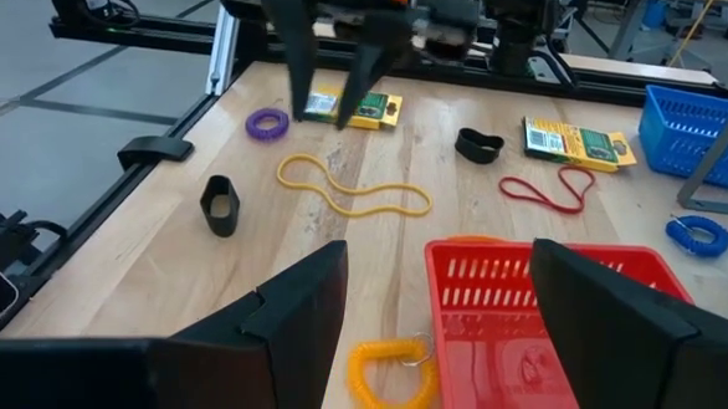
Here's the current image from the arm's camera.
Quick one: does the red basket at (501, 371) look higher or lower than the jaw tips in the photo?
Lower.
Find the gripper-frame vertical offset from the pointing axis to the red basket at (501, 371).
Down 0.136 m.
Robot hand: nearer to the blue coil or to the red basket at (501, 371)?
The red basket.
